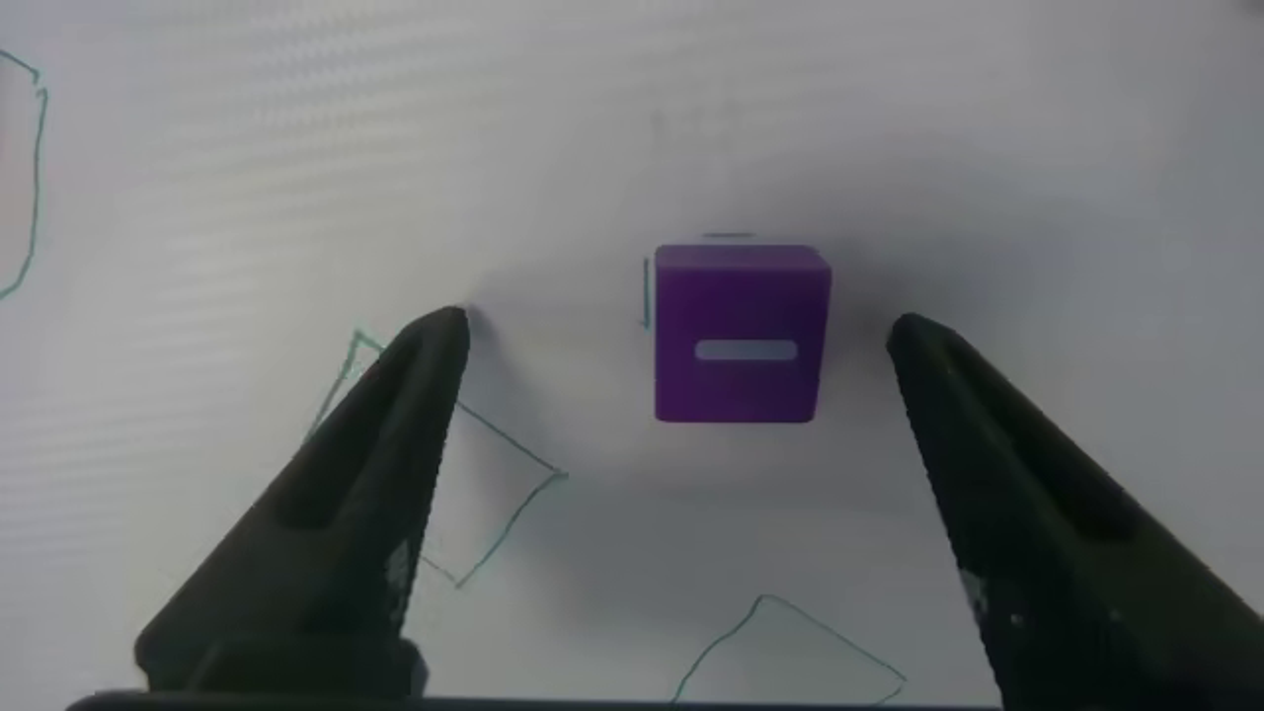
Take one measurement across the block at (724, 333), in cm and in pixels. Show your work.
True span ≈ 2.9 cm
Edges: (656, 333), (824, 333)
Apparent span = 824 - 656 = 168 px
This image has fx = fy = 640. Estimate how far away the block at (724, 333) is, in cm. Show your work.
Distance = focal length × true span / apparent span = 640 × 2.9 / 168 = 11.0 cm
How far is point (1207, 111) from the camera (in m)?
0.108
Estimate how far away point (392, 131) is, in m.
0.114
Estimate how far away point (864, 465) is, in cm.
14.0
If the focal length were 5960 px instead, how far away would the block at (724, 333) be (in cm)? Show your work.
Distance = focal length × true span / apparent span = 5960 × 2.9 / 168 = 102.9 cm
